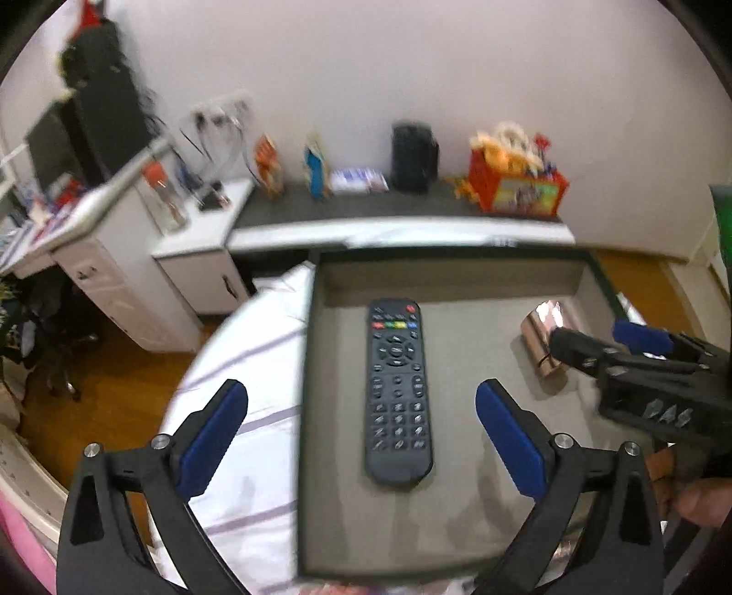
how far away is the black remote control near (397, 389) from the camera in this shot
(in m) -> 0.194 metres from the camera.
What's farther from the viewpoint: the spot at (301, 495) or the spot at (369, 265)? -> Farther: the spot at (369, 265)
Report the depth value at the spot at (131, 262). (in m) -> Estimated at 0.661 metres.
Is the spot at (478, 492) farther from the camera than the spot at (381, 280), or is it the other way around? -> The farther one is the spot at (381, 280).
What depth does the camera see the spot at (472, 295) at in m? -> About 0.258 metres from the camera.
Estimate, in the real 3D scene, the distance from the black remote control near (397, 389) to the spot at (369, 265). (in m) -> ~0.106 metres
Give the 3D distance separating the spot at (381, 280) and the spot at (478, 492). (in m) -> The distance is about 0.194 metres.
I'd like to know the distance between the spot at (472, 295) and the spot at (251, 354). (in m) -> Approximately 0.213 metres.
